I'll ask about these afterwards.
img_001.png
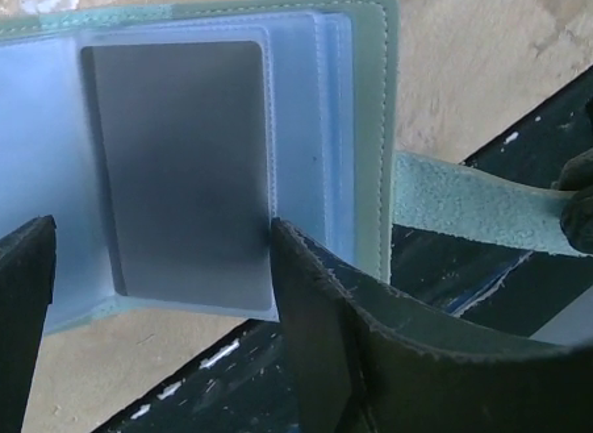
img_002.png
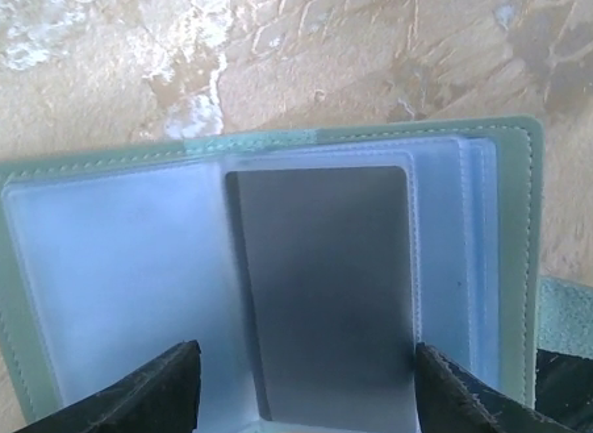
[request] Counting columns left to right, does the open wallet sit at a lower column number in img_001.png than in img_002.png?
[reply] yes
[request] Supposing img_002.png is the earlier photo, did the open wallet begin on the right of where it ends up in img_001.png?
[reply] yes
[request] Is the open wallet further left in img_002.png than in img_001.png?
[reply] no
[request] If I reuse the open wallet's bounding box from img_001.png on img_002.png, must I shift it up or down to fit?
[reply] down
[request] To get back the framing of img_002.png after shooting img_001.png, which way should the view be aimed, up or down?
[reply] up
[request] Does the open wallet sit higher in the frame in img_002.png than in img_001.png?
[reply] no
